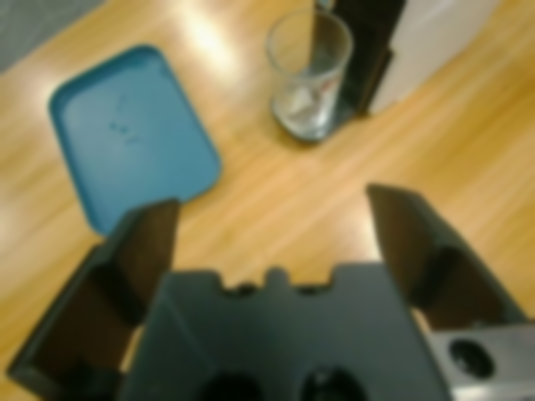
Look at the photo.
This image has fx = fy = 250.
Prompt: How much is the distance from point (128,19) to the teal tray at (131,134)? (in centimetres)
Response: Roughly 19.7cm

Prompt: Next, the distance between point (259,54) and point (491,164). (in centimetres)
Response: Roughly 32.1cm

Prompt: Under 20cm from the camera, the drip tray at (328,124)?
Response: No

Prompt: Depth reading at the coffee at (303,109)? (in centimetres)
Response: Roughly 25.3cm

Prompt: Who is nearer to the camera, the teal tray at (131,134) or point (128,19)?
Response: The teal tray at (131,134)

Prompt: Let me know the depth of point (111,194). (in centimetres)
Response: Roughly 31.1cm

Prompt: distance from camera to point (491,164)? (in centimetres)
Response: Roughly 28.6cm

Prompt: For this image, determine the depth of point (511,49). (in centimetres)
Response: Roughly 32.9cm

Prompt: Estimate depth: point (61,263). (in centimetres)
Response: Roughly 29.2cm

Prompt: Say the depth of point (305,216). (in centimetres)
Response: Roughly 28.6cm

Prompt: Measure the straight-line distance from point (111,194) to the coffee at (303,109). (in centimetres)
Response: Roughly 24.9cm

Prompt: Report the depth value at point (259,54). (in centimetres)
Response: Roughly 35.5cm

